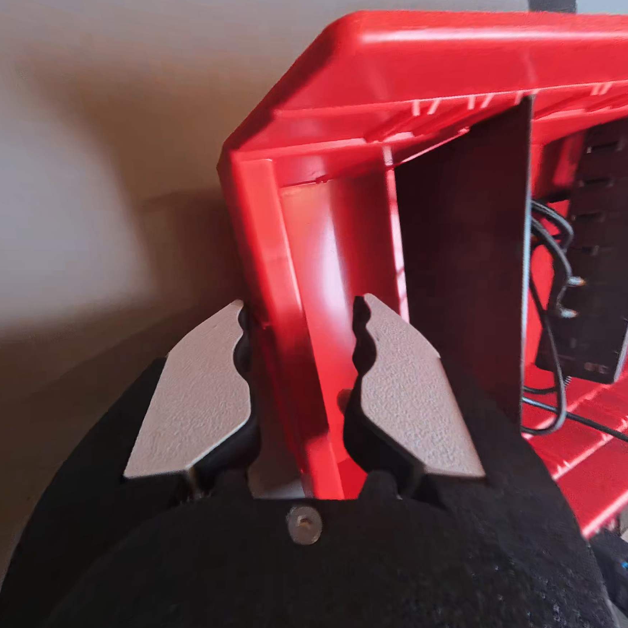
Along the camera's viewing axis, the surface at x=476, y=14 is 6.3 cm out.
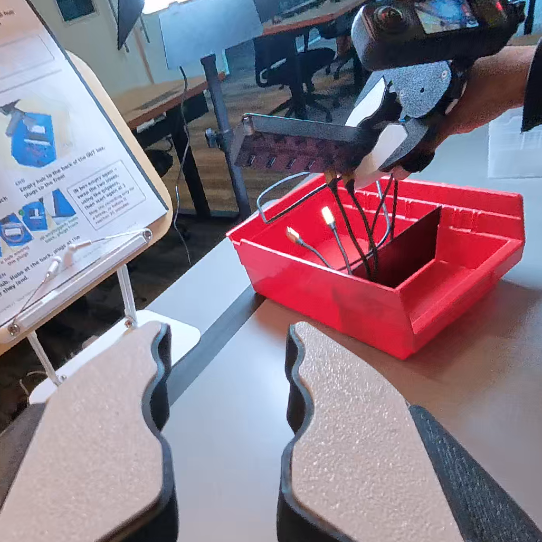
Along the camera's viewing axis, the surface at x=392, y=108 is 47.1 cm out.
